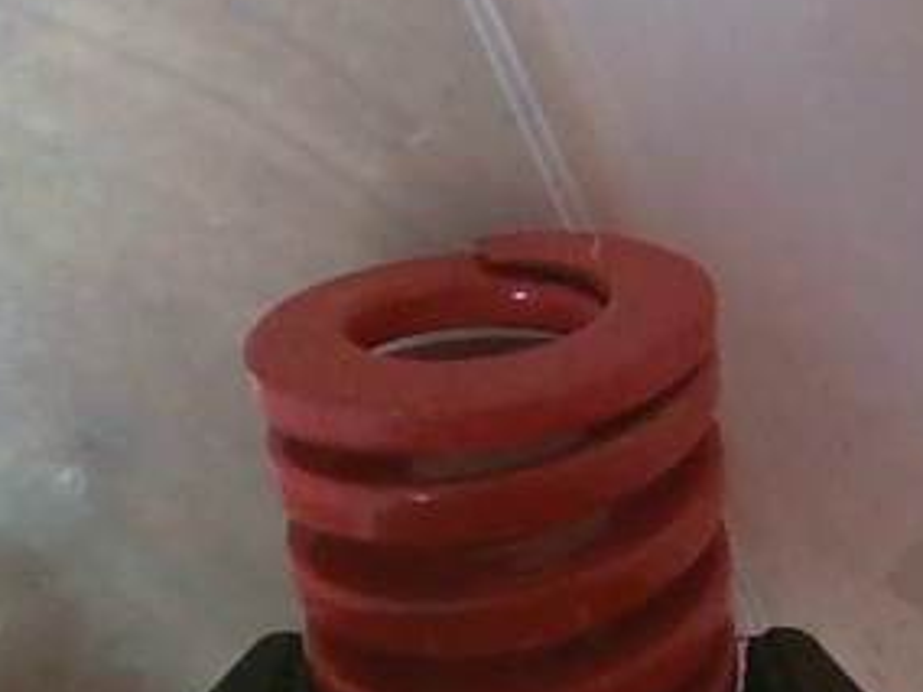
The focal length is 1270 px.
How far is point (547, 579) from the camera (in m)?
0.072
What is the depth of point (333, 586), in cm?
7.5
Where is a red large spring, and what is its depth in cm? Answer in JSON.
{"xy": [495, 453], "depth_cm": 7.1}
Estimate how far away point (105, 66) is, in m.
0.086
